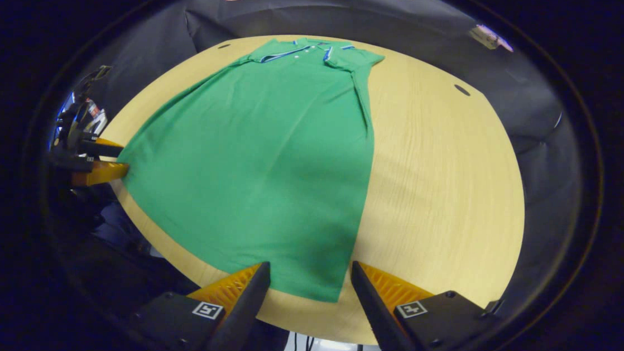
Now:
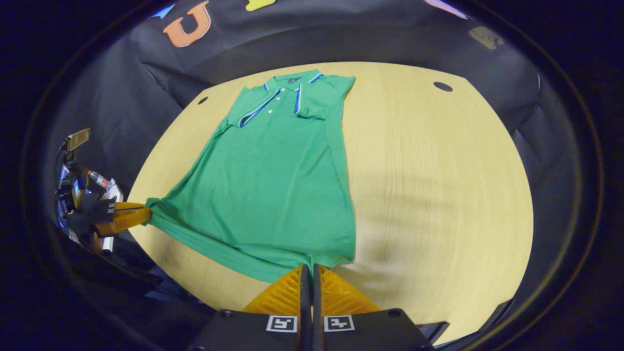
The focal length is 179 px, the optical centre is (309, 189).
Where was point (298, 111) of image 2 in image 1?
[327, 59]
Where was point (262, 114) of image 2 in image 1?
[287, 57]
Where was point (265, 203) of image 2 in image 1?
[271, 117]
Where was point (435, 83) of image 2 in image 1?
[455, 85]
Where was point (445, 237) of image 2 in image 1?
[459, 197]
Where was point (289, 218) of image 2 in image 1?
[297, 134]
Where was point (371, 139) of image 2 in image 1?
[394, 96]
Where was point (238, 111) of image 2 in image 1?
[262, 52]
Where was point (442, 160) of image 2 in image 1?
[455, 133]
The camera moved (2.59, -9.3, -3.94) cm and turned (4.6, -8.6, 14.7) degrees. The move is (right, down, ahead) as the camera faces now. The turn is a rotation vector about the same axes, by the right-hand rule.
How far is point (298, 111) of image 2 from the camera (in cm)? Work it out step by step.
Match in image 1: (327, 59)
Lens distortion: too large to triangulate
Depth by eye ≈ 31.1 cm
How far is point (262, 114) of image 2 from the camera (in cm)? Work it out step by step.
Match in image 1: (287, 57)
Lens distortion: too large to triangulate
Depth by eye ≈ 35.7 cm
